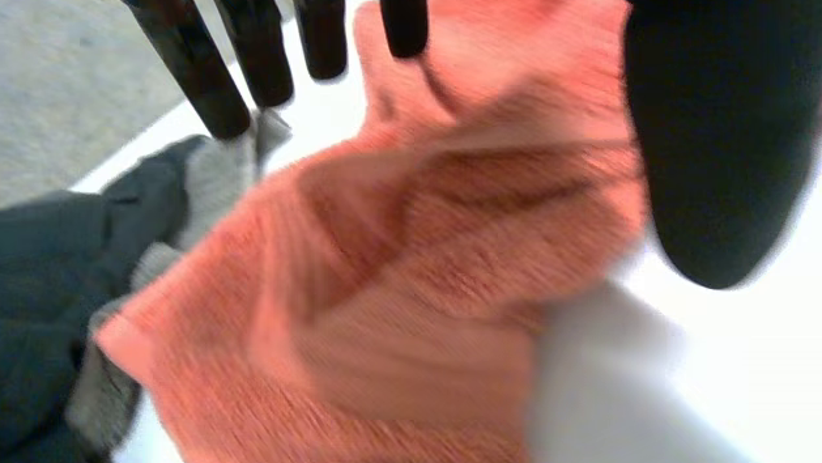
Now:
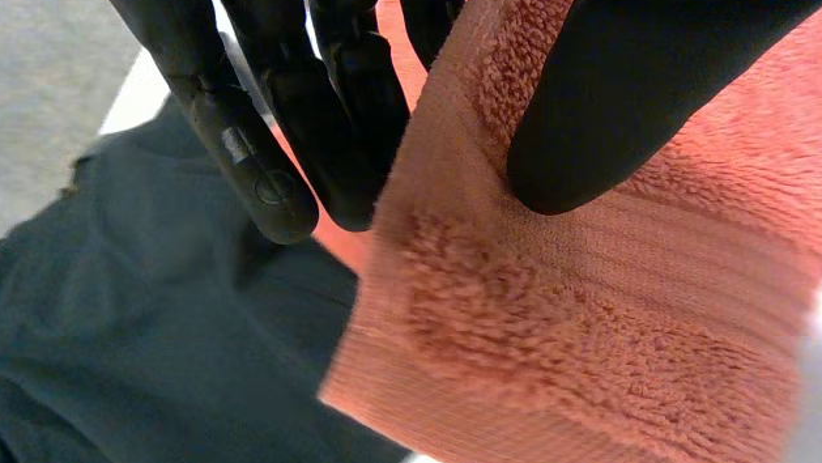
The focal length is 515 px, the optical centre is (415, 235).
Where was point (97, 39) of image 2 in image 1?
[116, 99]
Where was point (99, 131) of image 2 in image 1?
[79, 182]
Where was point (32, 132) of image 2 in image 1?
[7, 161]
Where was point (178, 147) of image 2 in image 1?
[9, 255]
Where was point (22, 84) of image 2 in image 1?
[20, 115]
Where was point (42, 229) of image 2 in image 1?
out of view
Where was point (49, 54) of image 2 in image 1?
[61, 97]
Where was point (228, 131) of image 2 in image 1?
moved
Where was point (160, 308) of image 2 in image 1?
out of view
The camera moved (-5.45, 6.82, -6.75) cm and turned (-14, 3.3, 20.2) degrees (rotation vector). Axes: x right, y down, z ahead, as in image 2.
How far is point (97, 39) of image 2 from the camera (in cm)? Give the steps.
Same point in image 1: (116, 99)
Lens distortion: small
With the camera's turn undone = (116, 99) rotated by (14, -3.3, -20.2) degrees = (-5, 83)
Parallax in x = -5 - 97 = -102 px
Pixels from centre = -5 - 415 = -420 px
Depth = (focal length · move right - pixels from centre · move ahead) / parallax = (515 · (-5.45) - (-420) · (-6.75)) / (-102) = (-2806.75 - 2835) / (-102) = -5641.75 / (-102) = 55.3 cm
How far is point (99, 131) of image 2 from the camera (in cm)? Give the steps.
Same point in image 1: (79, 182)
Lens distortion: small
With the camera's turn undone = (79, 182) rotated by (14, -3.3, -20.2) degrees = (5, 184)
Parallax in x = 5 - 99 = -94 px
Pixels from centre = 5 - 415 = -410 px
Depth = (focal length · move right - pixels from centre · move ahead) / parallax = (515 · (-5.45) - (-410) · (-6.75)) / (-94) = (-2806.75 - 2767.5) / (-94) = -5574.25 / (-94) = 59.3 cm
